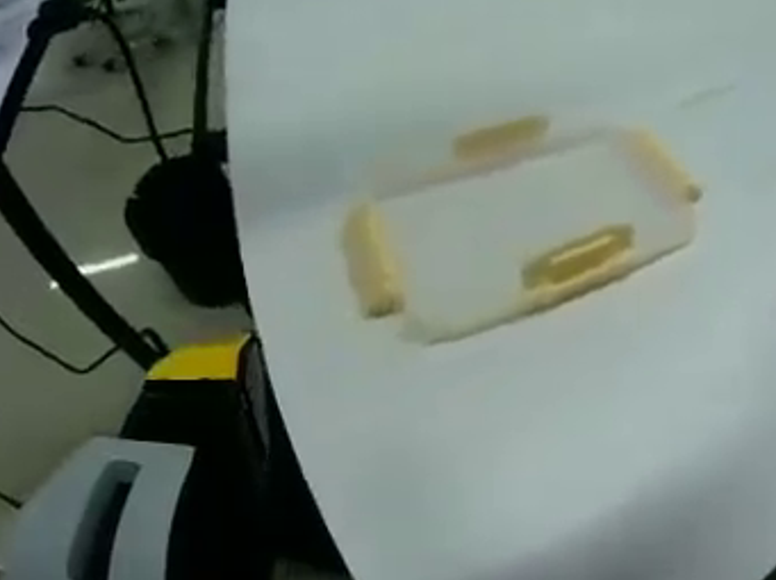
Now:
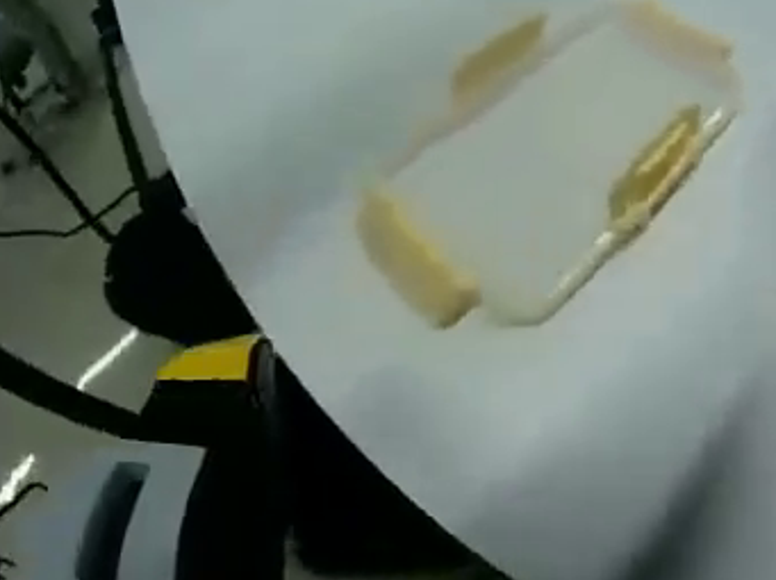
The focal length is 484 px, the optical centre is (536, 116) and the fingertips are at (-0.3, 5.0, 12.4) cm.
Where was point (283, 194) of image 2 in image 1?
[301, 182]
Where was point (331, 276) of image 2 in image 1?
[311, 251]
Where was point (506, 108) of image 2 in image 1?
[492, 180]
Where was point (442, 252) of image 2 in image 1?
[392, 266]
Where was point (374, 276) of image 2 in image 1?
[339, 262]
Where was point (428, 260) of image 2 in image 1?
[381, 268]
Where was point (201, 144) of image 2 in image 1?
[256, 125]
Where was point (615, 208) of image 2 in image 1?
[527, 281]
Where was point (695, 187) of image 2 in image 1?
[614, 291]
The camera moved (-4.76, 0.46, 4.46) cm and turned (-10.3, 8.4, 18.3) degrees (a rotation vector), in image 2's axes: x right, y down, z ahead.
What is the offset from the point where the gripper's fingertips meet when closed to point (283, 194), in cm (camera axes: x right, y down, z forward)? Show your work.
Match in image 1: (301, 182)
Lens distortion: too large to triangulate
Depth: about 21.8 cm
Right of the camera: about -12.8 cm
Down from the camera: about 3.9 cm
From the fingertips = (right, down, depth) - fingertips = (-12.8, 3.9, 21.8) - (-0.3, 5.0, 12.4) = (-12.5, -1.1, 9.4) cm
Would closing now pinch that exact spot? no
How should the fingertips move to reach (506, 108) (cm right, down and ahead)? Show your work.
Match in image 1: (492, 180)
Lens distortion: small
Corrected for the turn = (492, 180) rotated by (10.3, -8.4, -18.3) degrees = (430, 116)
Disparity in x = 430 - 506 = -76 px
Pixels from centre = 430 - 536 = -106 px
Depth = (focal length * move right - pixels from centre * move ahead) / disparity = (484 * (-4.76) - (-106) * 4.46) / (-76) = (-2303.84 - (-472.76)) / (-76) = -1831.08 / (-76) = 24.1 cm
Right of the camera = (x - centre x) * depth / focal length = (506 - 536) * 24.1 / 484 = -1.5 cm
Down from the camera = (y - centre y) * depth / focal length = (108 - 116) * 24.1 / 484 = -0.4 cm
From the fingertips = (right, down, depth) - fingertips = (-1.5, -0.4, 24.1) - (-0.3, 5.0, 12.4) = (-1.2, -5.4, 11.7) cm
Would closing now pinch that exact spot? no
